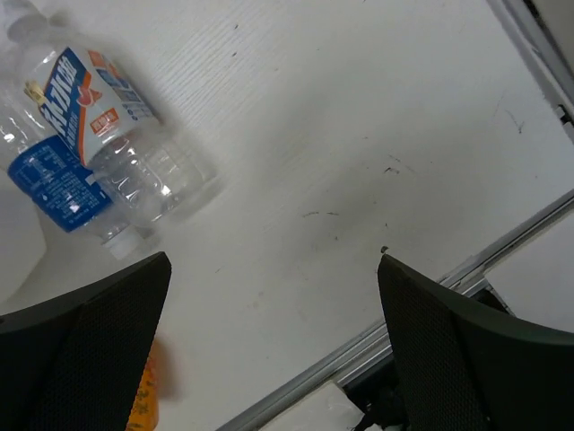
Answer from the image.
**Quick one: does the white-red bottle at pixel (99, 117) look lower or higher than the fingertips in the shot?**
Higher.

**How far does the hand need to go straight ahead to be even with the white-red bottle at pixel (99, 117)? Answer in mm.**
About 141 mm.

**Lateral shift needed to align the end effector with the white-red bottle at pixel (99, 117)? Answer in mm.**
Left by 135 mm.

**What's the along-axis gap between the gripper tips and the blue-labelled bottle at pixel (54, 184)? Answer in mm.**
About 116 mm.

